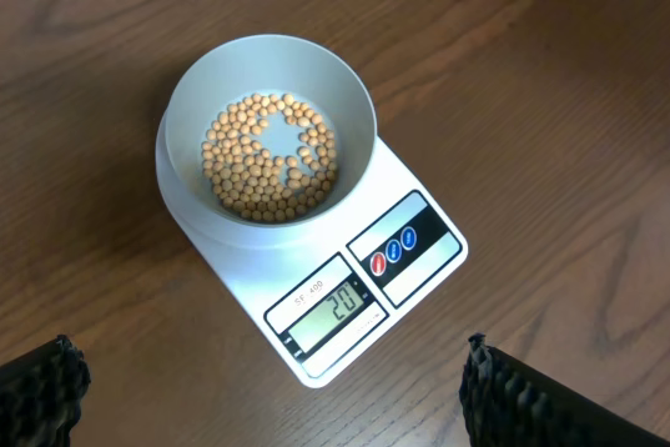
For the TCP to aim directly at the bowl at pixel [267, 64], the required in-plane correction is 6 millimeters to the left and 51 millimeters up.
Measured against the claw, the display at pixel [337, 307] lies right.
For alignment with the white scale at pixel [328, 276], the direction of travel is right.
